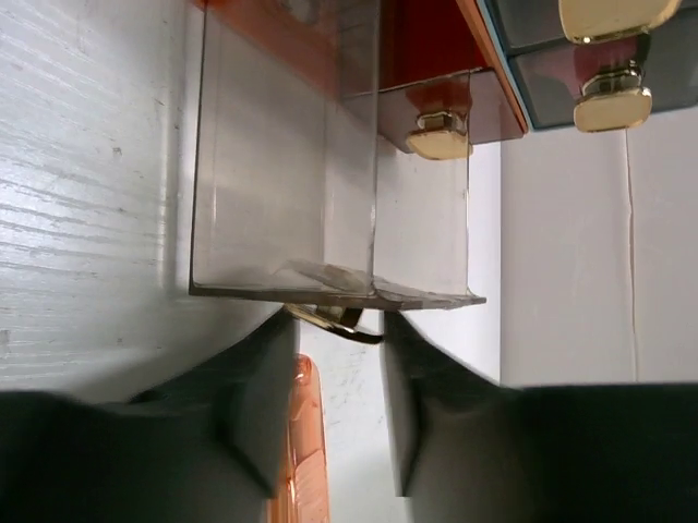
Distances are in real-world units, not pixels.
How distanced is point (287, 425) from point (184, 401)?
6.6 cm

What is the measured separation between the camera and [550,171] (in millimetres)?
530

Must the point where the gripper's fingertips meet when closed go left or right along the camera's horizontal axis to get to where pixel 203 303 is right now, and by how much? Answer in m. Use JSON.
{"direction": "left", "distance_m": 0.040}

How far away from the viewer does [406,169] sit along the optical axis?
0.898 feet

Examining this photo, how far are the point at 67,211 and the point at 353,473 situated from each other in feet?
0.563

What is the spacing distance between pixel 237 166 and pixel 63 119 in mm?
55

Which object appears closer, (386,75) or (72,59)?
(72,59)

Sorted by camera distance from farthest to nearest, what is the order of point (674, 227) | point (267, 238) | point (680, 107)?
1. point (674, 227)
2. point (680, 107)
3. point (267, 238)

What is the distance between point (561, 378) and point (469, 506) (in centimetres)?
51.1

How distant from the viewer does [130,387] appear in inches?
4.33

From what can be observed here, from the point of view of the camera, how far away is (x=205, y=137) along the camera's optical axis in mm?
134

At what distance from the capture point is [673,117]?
0.476 metres

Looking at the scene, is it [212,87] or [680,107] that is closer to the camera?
[212,87]

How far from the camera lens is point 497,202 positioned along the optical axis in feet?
1.706

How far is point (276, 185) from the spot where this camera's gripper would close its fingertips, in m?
0.054

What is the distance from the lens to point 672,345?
1.476 ft

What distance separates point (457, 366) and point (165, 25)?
0.402 ft

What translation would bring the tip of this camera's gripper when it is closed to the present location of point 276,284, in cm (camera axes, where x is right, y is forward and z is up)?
(-2.2, 0.9, 1.0)

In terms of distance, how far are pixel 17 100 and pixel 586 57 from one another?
0.569ft

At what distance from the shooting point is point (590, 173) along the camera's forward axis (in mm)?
508

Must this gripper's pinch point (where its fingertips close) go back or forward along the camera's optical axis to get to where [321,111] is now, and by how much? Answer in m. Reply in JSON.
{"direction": "forward", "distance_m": 0.040}

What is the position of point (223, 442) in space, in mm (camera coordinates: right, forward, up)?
(-21, 68, -28)

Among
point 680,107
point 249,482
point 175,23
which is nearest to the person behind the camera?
point 249,482

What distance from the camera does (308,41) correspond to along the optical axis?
150 mm

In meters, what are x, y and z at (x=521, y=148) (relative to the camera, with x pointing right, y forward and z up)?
(0.219, 0.549, 0.154)

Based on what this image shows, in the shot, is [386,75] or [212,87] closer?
[212,87]

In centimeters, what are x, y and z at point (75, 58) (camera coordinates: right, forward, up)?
(-6.6, 10.0, 5.0)
